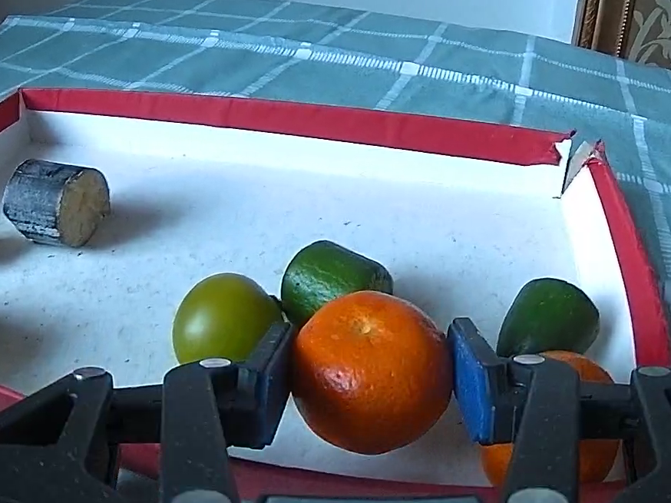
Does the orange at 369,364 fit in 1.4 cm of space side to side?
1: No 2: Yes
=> 1
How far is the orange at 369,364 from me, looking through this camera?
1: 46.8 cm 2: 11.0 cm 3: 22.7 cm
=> 2
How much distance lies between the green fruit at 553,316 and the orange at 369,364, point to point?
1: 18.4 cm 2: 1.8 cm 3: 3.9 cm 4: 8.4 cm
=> 4
